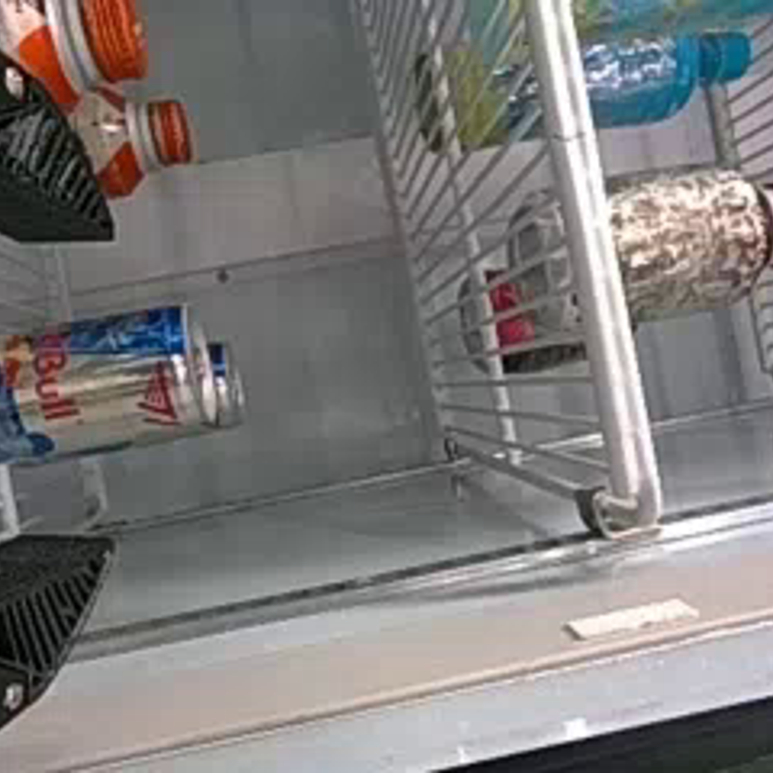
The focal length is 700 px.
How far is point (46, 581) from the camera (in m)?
0.138
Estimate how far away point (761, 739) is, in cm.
14.1
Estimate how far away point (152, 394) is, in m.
0.276
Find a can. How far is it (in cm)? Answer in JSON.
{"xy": [98, 384], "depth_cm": 27.3}
